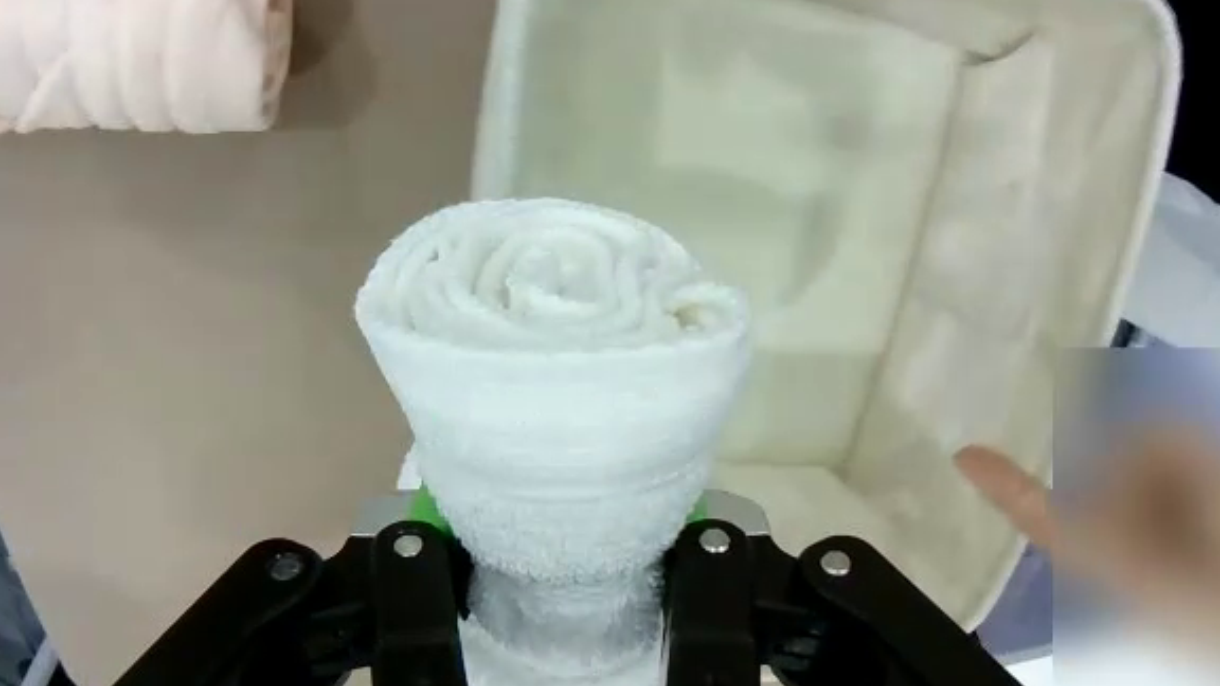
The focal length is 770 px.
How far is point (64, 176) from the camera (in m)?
0.30
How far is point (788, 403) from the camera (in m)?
0.37
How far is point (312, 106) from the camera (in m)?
0.30
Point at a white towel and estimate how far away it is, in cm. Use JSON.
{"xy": [560, 356], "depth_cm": 9.6}
